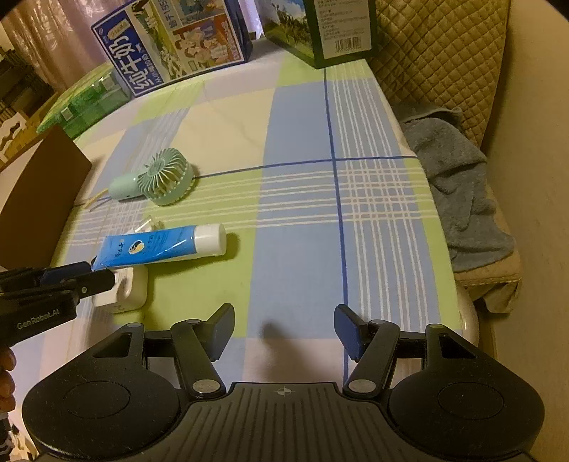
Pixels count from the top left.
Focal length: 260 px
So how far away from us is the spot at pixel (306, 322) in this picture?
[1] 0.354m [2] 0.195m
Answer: 2
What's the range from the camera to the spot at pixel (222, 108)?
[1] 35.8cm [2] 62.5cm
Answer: 1
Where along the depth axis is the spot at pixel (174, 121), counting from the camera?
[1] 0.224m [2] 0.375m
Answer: 2
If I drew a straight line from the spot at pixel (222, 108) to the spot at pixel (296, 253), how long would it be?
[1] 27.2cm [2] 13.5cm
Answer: 1
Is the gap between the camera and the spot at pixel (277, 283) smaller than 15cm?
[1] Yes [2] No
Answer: 2
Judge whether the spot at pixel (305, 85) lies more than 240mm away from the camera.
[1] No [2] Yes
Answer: 2
